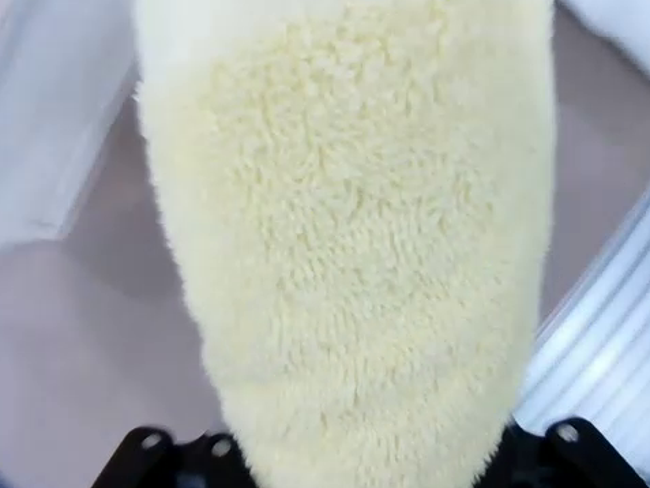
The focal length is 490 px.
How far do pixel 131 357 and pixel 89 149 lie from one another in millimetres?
158

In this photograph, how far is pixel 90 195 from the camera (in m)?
0.327

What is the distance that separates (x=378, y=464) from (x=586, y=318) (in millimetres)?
453

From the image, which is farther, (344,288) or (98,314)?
(98,314)

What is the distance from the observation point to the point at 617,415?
47.0 cm

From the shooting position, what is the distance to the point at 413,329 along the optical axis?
80 mm

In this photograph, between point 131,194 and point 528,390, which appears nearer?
point 131,194

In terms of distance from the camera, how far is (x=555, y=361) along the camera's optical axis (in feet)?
1.539

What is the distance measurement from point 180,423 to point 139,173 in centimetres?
19.3

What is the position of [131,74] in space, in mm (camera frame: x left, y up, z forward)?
(125, 108, 289)

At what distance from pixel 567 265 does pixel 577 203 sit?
0.137 ft

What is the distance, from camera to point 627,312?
44.7 cm

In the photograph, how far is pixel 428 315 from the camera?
0.264ft

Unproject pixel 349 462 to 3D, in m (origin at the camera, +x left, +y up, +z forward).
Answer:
(-0.004, -0.040, 0.085)

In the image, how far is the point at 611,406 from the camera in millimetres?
470

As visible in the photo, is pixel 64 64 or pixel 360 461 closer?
pixel 360 461

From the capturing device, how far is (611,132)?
27.9 centimetres
